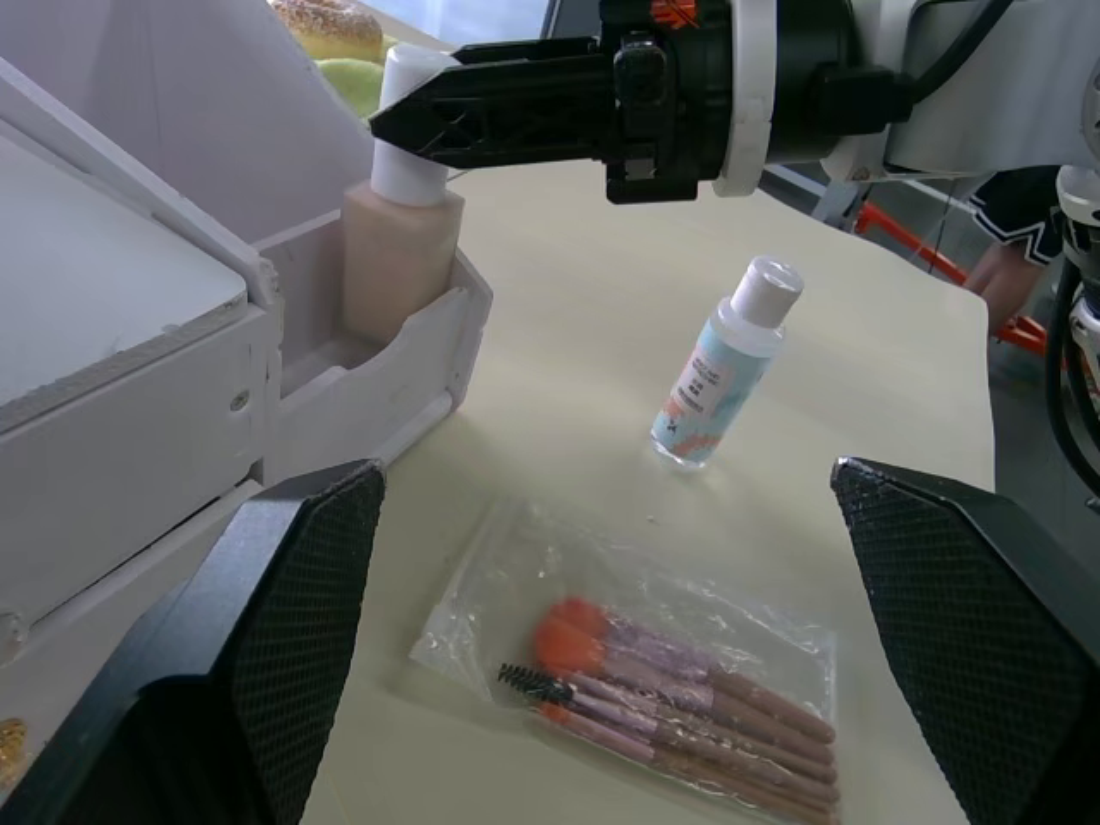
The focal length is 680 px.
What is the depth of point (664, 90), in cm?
18.7
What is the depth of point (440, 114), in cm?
19.9
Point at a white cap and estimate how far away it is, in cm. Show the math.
Pixel: (769, 287)
Endpoints: (752, 321), (783, 264)
Apparent span = √((783 - 752)² + (321 - 264)²) = 65 px
Physical span ≈ 2.6 cm
Depth = focal length · physical span / apparent span = 680 · 2.6 / 65 = 27.2 cm
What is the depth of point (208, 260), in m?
0.147
